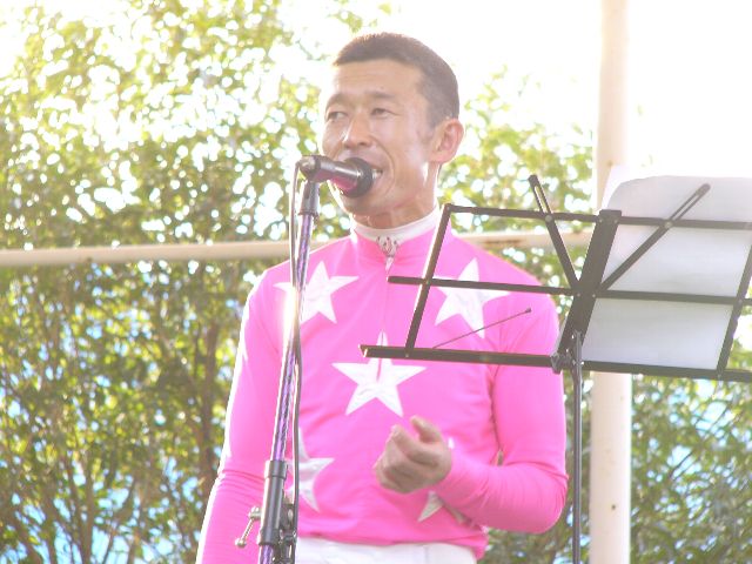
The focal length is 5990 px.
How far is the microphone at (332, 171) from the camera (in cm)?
750.0
